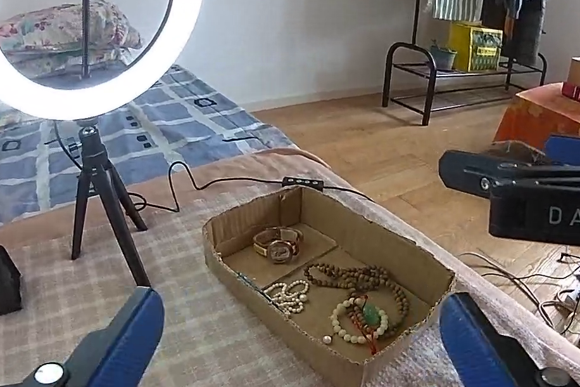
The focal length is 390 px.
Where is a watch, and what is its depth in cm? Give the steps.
Position in the image: (277, 244)
Edges: (252, 245), (299, 245)
Span in pixels = 299 - 252 = 47 px
Real span ≈ 5.9 cm
Depth = focal length × real span / span in pixels = 390 × 5.9 / 47 = 49.0 cm
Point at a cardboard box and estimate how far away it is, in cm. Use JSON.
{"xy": [340, 236], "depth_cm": 51.1}
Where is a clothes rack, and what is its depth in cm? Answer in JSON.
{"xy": [439, 75], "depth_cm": 188.4}
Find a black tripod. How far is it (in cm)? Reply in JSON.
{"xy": [97, 176], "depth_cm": 41.0}
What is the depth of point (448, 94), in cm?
235.9
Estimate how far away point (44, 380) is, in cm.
6.2
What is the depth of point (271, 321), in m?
0.371
